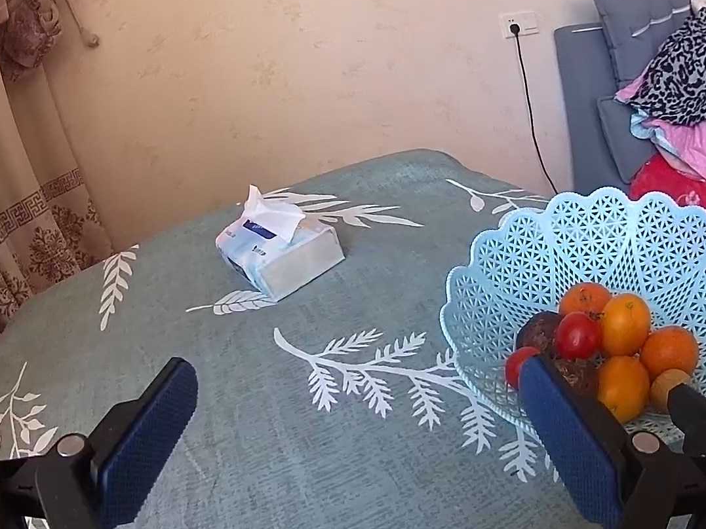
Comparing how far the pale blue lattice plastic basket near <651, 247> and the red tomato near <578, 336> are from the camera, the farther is the pale blue lattice plastic basket.
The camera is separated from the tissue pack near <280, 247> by 38 centimetres.
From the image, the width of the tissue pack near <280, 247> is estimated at 9 centimetres.
